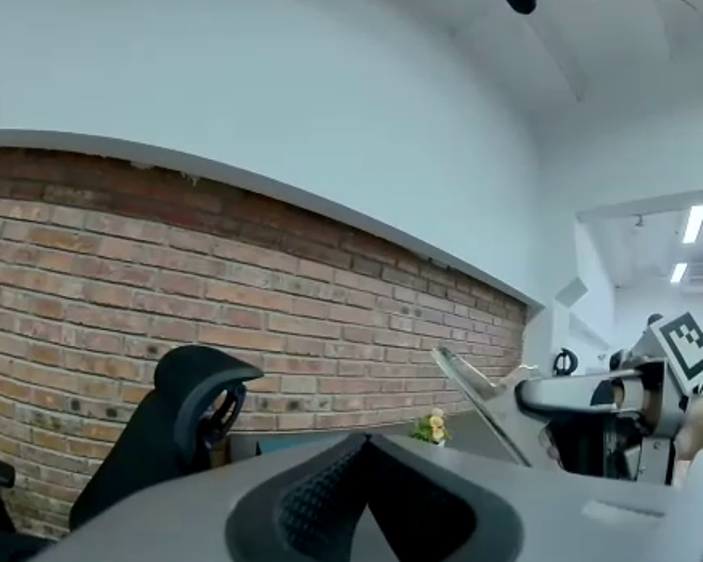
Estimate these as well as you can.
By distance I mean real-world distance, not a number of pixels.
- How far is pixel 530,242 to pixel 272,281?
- 144.7 centimeters
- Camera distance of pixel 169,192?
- 56.8 centimeters
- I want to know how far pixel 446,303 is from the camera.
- 102.3 centimeters
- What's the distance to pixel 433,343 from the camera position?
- 96.0 centimeters
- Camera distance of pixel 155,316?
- 51.9 centimeters
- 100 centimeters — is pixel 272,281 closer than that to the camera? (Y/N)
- Y
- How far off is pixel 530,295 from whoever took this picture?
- 121.3 centimeters
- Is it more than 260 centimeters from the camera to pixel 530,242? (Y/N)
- N
